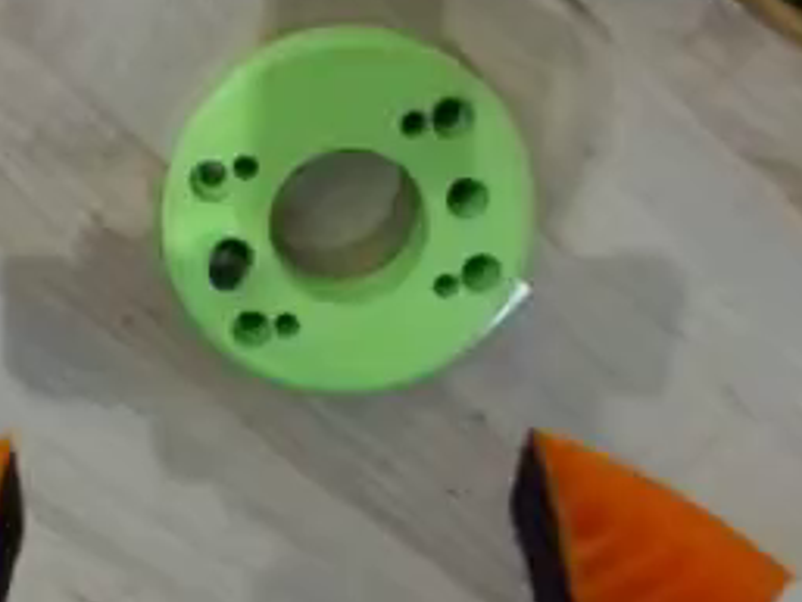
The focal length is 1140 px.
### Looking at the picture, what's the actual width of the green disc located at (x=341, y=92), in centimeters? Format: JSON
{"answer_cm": 8.7}

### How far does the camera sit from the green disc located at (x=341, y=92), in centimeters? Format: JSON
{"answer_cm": 25.9}

